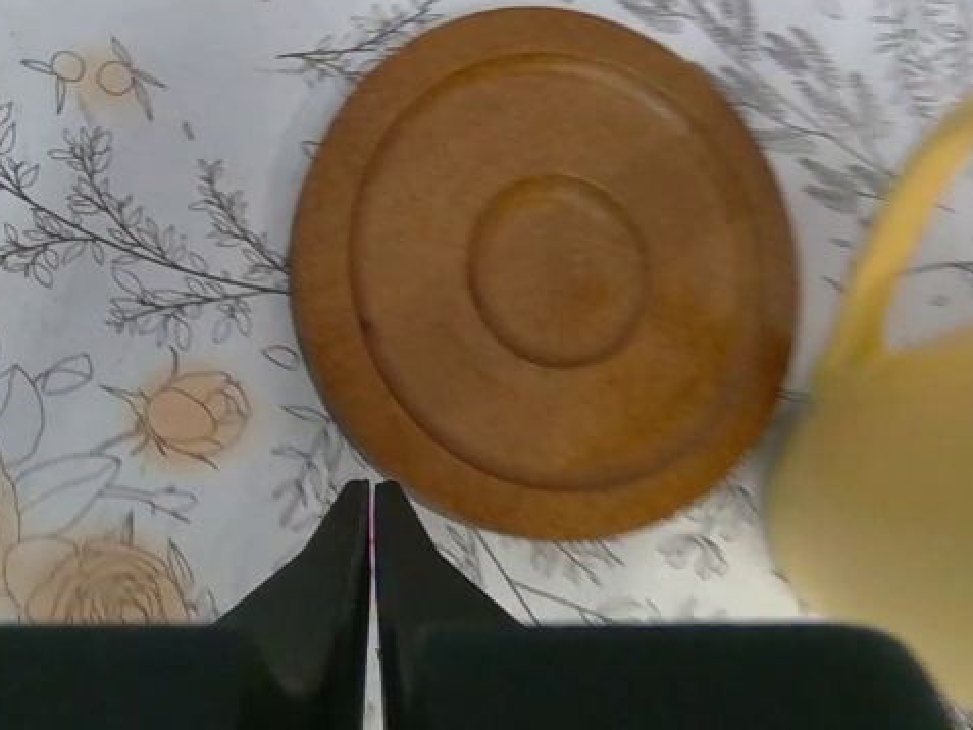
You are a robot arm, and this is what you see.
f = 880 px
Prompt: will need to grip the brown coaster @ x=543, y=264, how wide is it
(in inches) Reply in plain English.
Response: Side to side, the width of the brown coaster @ x=543, y=264 is about 4.2 in.

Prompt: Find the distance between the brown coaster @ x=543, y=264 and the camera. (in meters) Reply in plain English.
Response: The brown coaster @ x=543, y=264 is at a depth of 0.179 m.

